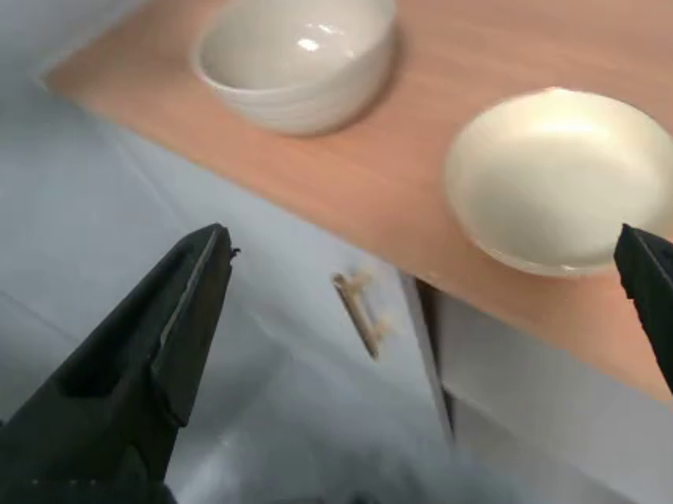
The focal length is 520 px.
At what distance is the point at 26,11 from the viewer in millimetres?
554

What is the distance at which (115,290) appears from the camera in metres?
0.776

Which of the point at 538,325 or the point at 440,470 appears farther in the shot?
the point at 440,470

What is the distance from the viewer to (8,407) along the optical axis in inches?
28.85

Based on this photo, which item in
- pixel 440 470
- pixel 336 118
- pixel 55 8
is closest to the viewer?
pixel 336 118

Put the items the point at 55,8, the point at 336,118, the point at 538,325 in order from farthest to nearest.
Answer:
the point at 55,8 > the point at 336,118 > the point at 538,325

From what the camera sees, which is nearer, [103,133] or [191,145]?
[191,145]

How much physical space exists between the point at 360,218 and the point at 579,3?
0.319 meters

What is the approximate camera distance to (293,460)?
109.3 centimetres

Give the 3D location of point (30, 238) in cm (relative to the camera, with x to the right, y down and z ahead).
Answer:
(-36.7, -1.6, 65.7)

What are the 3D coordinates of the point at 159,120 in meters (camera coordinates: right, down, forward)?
(-0.152, -0.115, 0.464)

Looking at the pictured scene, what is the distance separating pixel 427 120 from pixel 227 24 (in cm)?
18.0

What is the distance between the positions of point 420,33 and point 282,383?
0.891 m

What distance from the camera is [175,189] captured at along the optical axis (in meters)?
0.651

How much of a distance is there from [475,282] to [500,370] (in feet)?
1.268

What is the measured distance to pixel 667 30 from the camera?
410 millimetres

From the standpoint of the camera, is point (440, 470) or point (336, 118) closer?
point (336, 118)

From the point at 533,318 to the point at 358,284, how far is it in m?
0.224

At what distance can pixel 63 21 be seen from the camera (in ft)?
1.904

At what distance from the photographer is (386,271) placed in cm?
42.5

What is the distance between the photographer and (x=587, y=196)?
1.047ft

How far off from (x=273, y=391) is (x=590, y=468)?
767 mm

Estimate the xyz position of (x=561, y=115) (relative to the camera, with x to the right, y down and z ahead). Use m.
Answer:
(0.160, -0.097, 0.350)
